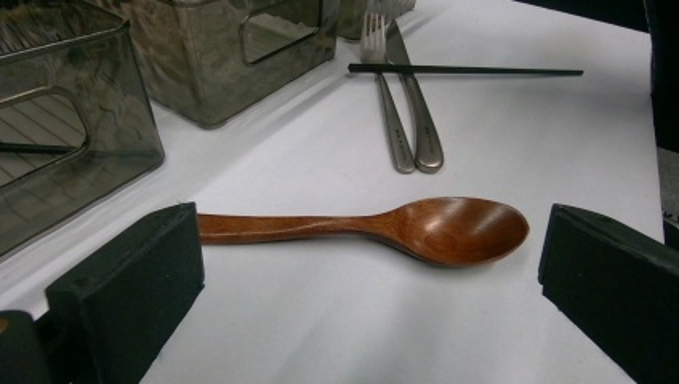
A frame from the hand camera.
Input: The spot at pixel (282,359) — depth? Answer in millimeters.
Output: 134 millimeters
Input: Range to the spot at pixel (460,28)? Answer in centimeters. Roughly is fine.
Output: 39 centimeters
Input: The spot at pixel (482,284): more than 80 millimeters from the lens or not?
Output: Yes
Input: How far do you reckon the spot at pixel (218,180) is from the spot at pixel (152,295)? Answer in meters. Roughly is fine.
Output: 0.14 meters
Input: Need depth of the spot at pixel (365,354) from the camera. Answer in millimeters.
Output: 139 millimeters
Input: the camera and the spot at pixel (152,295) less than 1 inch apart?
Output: No
